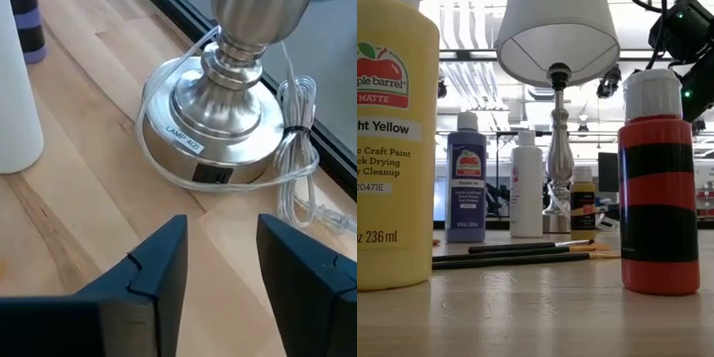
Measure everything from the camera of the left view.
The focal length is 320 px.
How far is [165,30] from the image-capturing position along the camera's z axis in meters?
0.375

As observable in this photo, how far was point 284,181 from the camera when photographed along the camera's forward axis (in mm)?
246

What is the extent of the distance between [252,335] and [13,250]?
0.166 meters

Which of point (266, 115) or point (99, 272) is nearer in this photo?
point (99, 272)

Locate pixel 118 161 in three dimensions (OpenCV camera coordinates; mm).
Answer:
(-48, -13, 266)

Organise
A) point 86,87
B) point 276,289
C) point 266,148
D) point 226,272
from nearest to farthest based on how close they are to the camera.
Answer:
point 276,289 < point 226,272 < point 266,148 < point 86,87

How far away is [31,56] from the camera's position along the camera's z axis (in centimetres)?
30.2

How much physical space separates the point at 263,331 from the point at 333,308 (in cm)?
17.5

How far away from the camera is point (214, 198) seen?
0.263 metres

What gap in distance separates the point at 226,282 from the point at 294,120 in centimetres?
14.9

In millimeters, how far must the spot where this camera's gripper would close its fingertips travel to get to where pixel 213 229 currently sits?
141

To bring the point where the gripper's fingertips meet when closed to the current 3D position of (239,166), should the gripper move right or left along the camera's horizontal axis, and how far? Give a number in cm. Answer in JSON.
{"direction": "right", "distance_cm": 2.9}

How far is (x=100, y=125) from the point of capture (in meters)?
0.284

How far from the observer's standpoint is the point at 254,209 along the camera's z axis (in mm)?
264

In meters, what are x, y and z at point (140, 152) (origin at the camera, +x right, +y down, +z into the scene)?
(-0.032, -0.022, 0.276)

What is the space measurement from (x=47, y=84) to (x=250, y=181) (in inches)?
7.93

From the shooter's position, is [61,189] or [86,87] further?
[86,87]

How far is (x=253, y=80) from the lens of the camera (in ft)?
0.759

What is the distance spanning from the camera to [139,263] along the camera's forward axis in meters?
0.072

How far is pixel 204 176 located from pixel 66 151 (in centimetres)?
11.2

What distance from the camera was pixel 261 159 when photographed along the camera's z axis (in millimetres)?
250

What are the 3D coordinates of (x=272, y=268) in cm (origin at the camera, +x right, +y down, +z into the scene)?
(2.7, 2.6, 9.1)

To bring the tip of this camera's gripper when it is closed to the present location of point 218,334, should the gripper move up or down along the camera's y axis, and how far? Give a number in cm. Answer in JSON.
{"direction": "down", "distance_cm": 8.3}

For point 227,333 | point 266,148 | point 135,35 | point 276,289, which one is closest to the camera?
point 276,289

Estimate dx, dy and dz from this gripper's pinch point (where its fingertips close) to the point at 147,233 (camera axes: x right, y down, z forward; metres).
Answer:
(-0.040, 0.022, 0.129)

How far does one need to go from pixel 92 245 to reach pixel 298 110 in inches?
7.97
